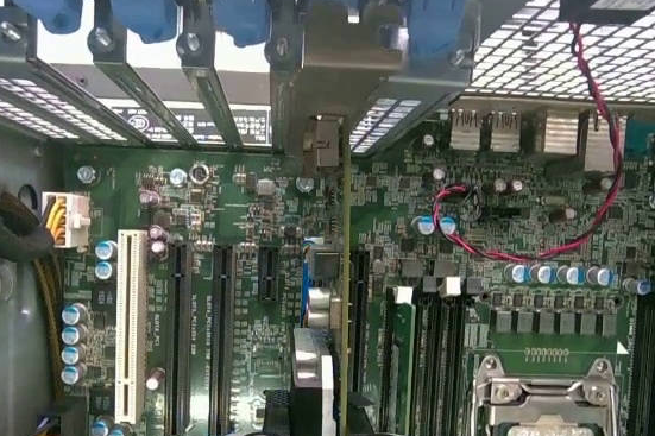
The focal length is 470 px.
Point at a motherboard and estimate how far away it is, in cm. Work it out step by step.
Pixel: (211, 258)
Opposite edges: (65, 291), (638, 312)
Size in the image = √((638 − 65)² + (312 − 291)²) = 573 px
Actual size ≈ 27.4 cm
Distance = focal length × actual size ÷ size in the image = 470 × 27.4 ÷ 573 = 22.5 cm
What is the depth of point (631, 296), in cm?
22.6
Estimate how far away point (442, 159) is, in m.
0.218
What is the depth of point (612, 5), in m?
0.085
